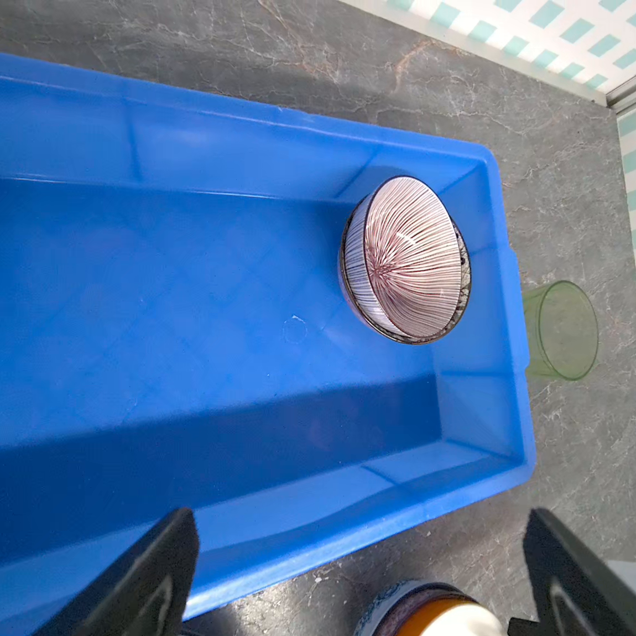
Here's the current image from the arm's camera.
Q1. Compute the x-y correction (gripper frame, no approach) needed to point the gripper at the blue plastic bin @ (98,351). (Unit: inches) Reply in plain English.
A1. To center the blue plastic bin @ (98,351) on the tool axis, the gripper moves 6.6in left and 1.5in down.

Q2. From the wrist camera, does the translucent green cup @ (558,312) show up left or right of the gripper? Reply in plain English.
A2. To center on the translucent green cup @ (558,312), the arm must translate right.

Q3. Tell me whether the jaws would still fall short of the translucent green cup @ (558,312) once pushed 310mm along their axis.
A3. no

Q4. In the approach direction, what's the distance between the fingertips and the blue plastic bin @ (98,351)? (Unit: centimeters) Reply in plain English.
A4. The axial distance from the jaws to the blue plastic bin @ (98,351) is 14.9cm.

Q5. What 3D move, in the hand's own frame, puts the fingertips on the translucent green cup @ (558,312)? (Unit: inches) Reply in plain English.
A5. In the end effector's own frame, reaching the translucent green cup @ (558,312) takes a move of 7.0in right, 2.0in down and 9.0in forward.

